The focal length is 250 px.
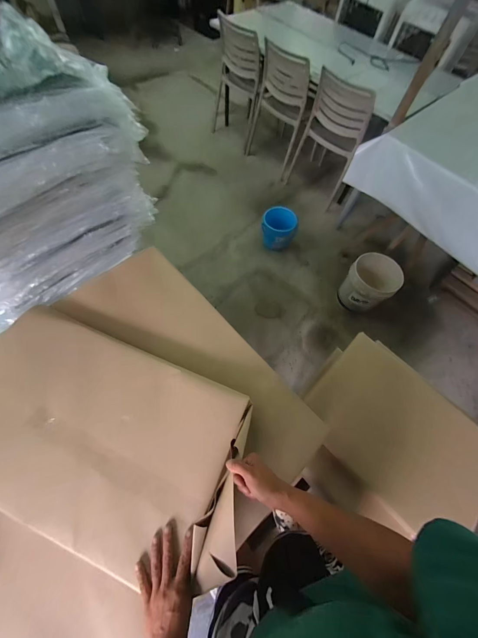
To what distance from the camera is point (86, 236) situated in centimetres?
66.8

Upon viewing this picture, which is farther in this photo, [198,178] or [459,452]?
[198,178]

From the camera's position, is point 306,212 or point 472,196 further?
point 306,212

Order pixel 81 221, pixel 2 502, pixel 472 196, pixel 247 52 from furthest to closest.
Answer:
1. pixel 247 52
2. pixel 472 196
3. pixel 81 221
4. pixel 2 502

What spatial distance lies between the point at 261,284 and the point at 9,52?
1.415 m

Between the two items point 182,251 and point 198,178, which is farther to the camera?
point 198,178

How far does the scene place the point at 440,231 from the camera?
140.8cm

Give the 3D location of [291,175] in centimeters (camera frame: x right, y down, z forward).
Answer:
(46.7, -127.1, 218.5)

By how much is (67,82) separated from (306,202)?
6.549ft

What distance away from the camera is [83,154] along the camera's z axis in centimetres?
51.8

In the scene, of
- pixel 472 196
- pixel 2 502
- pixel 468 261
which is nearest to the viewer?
pixel 2 502

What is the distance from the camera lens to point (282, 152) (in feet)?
7.576

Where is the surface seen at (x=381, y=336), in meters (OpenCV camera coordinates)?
(0.973, 0.117, 1.684)

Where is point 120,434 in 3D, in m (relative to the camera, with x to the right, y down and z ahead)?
(-0.262, 0.255, 0.544)

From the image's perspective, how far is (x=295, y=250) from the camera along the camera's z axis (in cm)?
196.2

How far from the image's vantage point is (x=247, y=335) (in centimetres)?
155.9

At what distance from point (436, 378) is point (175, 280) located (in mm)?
1832

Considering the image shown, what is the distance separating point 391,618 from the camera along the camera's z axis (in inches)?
8.24

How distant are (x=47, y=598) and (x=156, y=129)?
2.762m

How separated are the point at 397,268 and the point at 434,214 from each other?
31.8 cm

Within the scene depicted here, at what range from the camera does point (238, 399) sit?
58.2 centimetres

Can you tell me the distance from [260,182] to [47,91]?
2.058m

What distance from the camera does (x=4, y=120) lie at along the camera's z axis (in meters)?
0.445
